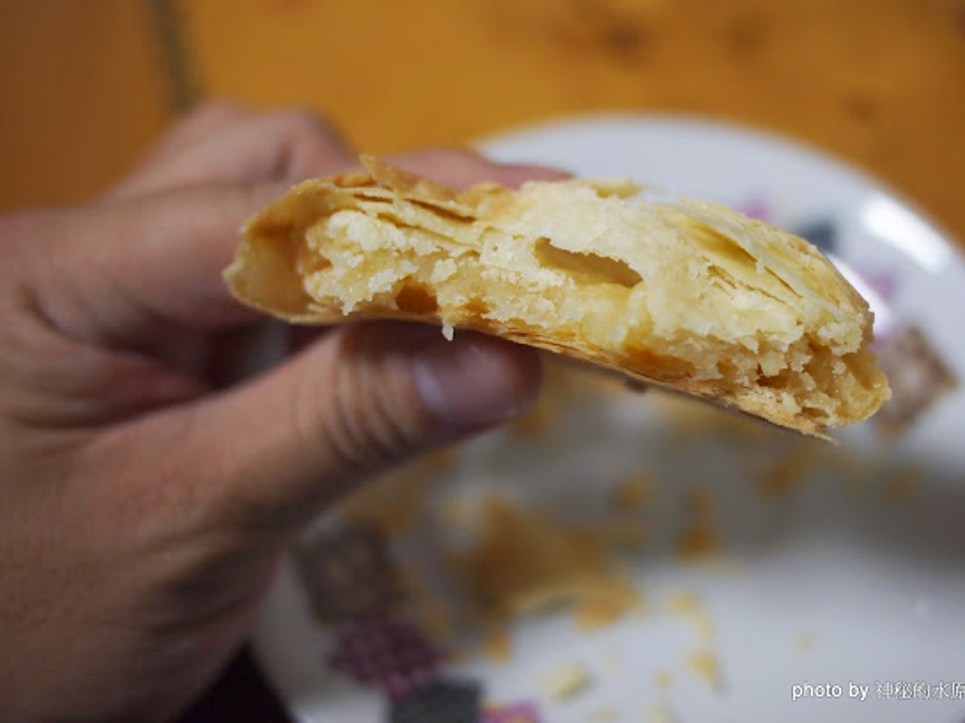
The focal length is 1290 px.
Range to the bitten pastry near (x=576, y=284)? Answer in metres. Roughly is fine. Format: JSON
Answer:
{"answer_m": 0.18}
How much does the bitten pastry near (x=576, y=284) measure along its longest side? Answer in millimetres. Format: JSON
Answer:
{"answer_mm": 87}
